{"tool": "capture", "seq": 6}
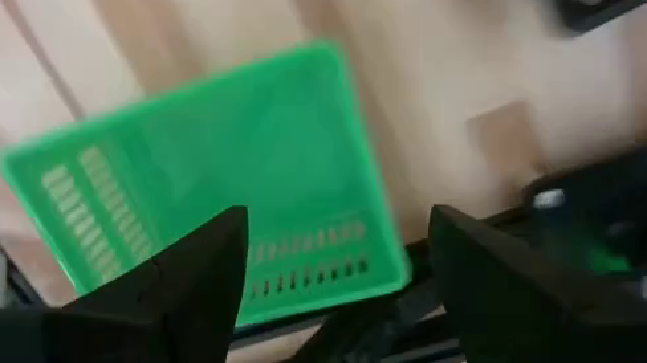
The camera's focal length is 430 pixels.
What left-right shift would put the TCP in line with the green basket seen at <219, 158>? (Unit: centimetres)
Left 5.6 cm.
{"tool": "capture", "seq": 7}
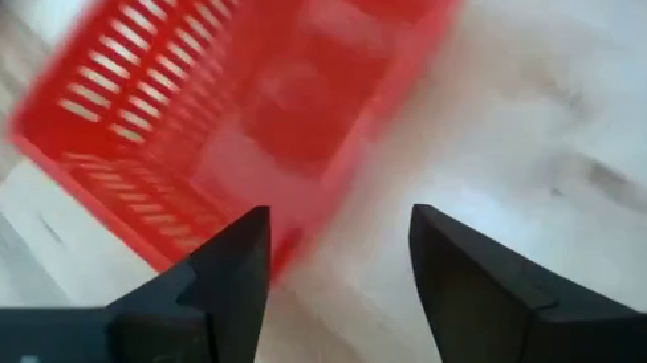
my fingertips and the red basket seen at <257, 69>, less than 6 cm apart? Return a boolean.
False
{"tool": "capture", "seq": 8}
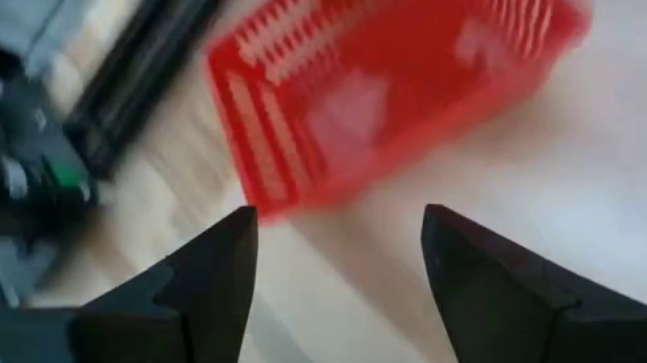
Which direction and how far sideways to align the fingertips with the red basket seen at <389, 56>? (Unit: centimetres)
Right 4.1 cm.
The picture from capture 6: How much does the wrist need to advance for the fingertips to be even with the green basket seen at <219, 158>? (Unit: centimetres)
13.2 cm.
